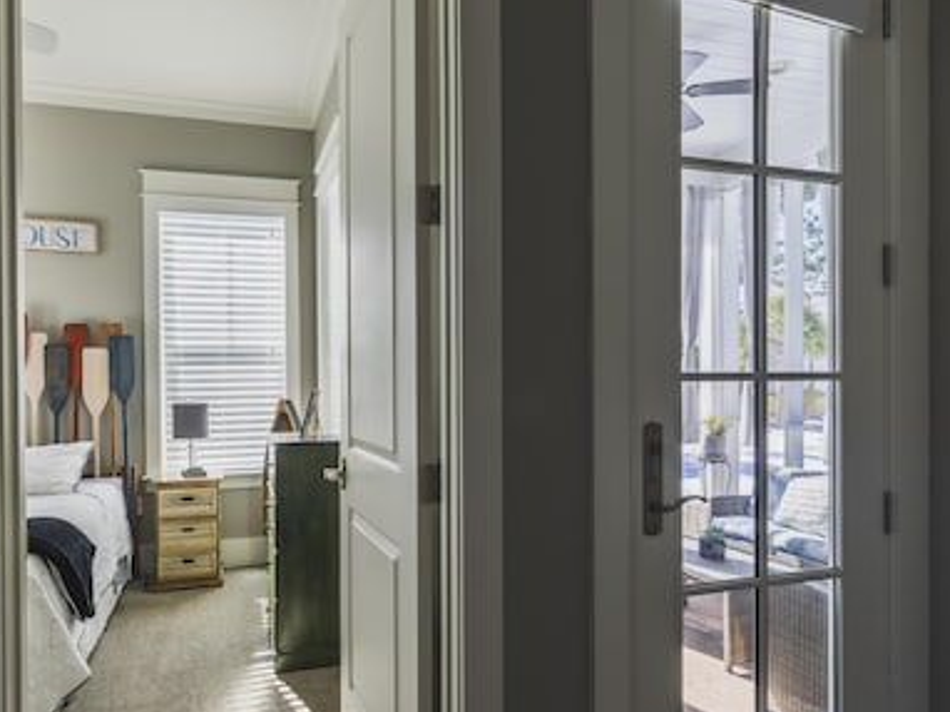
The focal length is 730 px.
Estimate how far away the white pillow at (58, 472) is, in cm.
393.4
